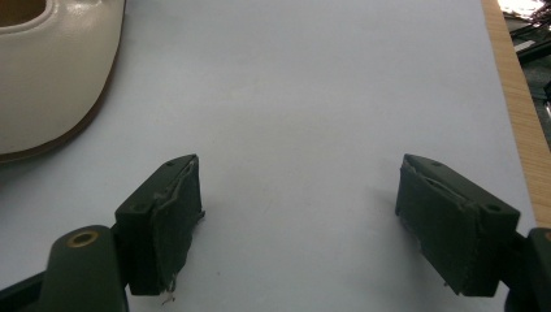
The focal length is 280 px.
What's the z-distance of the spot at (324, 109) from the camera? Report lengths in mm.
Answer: 134
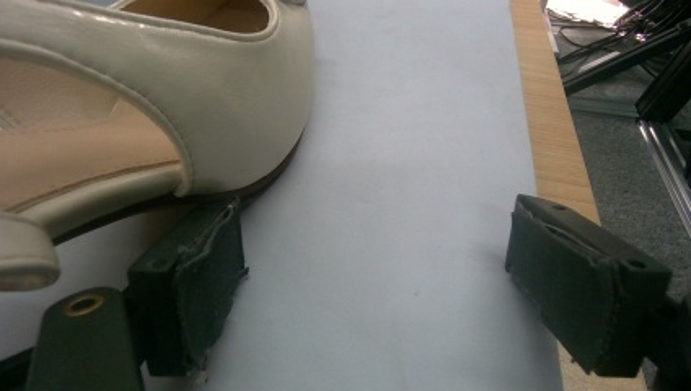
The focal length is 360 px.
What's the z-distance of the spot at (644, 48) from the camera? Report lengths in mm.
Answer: 1019
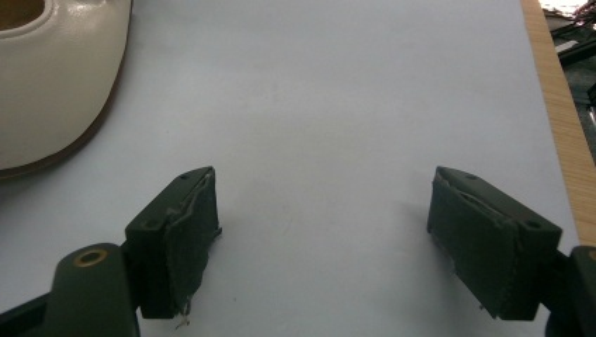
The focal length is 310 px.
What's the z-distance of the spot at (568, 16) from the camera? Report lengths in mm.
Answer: 1236
